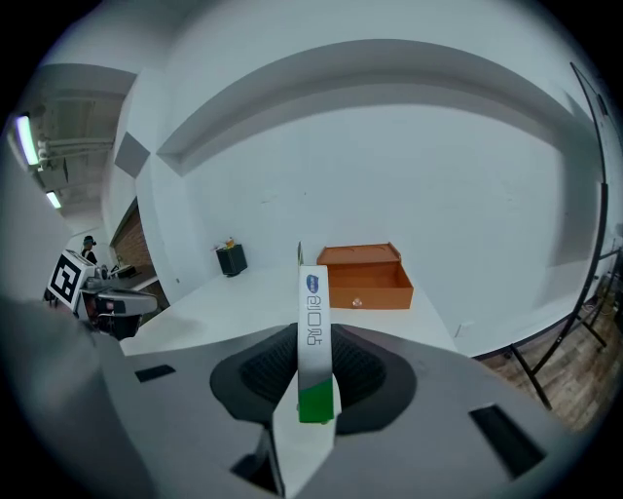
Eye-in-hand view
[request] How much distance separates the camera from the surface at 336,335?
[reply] 0.093m
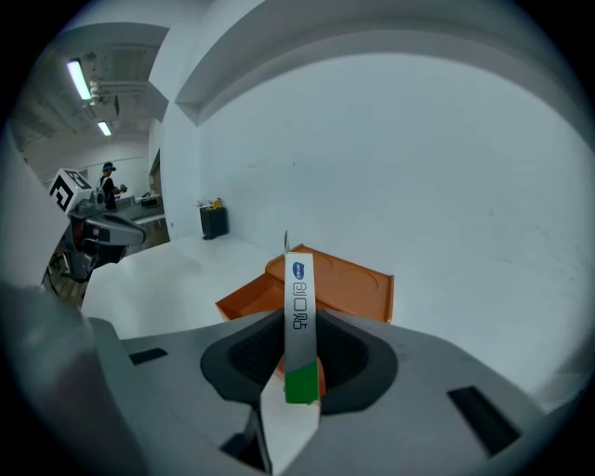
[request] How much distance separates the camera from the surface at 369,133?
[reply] 0.232m
